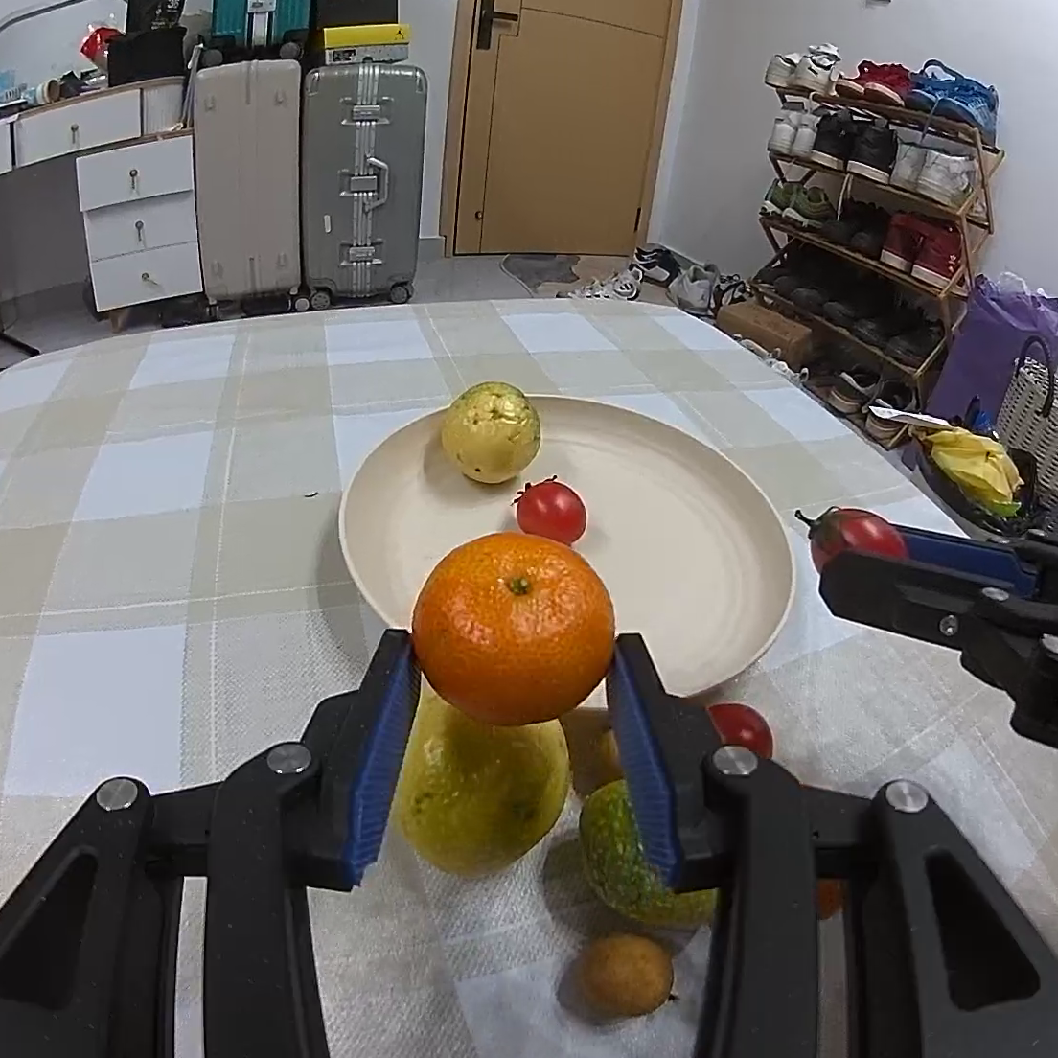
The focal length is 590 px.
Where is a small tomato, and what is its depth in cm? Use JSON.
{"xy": [552, 512], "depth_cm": 25.3}
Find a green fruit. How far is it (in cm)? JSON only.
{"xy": [624, 857], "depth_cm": 12.7}
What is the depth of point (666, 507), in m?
0.296
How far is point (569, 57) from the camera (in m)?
1.828
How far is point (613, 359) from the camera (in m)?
0.447
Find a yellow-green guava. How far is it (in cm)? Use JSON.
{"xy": [492, 432], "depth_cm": 27.0}
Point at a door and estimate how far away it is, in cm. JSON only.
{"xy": [576, 66], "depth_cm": 186.2}
